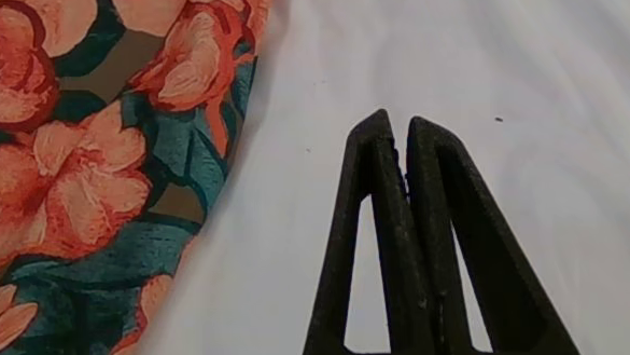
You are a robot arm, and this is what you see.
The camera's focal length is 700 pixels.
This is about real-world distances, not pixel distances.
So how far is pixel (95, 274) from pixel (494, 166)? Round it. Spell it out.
seven inches
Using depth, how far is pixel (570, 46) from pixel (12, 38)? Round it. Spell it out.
twelve inches
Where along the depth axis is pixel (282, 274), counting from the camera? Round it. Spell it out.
twelve inches
